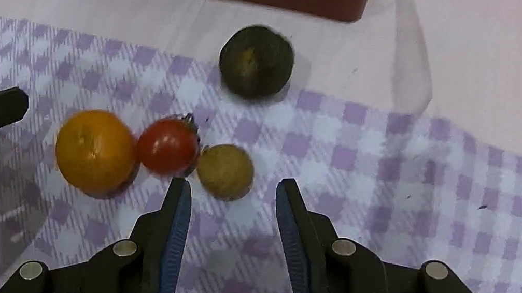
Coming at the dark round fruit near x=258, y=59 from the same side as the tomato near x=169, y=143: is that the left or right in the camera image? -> left
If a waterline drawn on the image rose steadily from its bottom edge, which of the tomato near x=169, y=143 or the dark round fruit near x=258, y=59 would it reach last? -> the dark round fruit
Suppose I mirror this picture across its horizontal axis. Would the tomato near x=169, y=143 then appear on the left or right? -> left
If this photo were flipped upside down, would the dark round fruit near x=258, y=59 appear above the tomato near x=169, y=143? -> no
